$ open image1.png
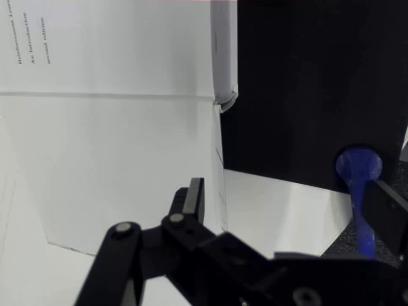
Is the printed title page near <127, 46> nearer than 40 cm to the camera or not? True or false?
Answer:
true
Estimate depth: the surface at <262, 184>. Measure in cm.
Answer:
The distance between the camera and the surface at <262, 184> comes out to 24.3 cm.
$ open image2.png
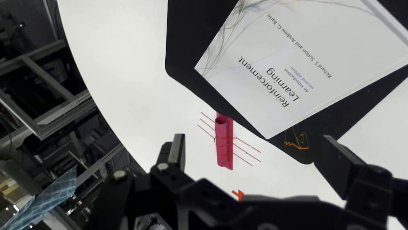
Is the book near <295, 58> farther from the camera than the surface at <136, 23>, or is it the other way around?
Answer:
Comparing the surface at <136, 23> and the book near <295, 58>, the more distant object is the surface at <136, 23>.
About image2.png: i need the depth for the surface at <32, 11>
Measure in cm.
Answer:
The distance between the lens and the surface at <32, 11> is 282.1 cm.
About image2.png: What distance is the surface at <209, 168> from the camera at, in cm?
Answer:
The surface at <209, 168> lies at roughly 73.1 cm from the camera.
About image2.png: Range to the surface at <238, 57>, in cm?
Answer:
Along the camera's viewing axis, the surface at <238, 57> is 36.5 cm out.
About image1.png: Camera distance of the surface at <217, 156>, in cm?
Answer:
The surface at <217, 156> is at a depth of 21.2 cm.
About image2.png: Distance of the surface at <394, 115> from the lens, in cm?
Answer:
The distance between the lens and the surface at <394, 115> is 32.2 cm.
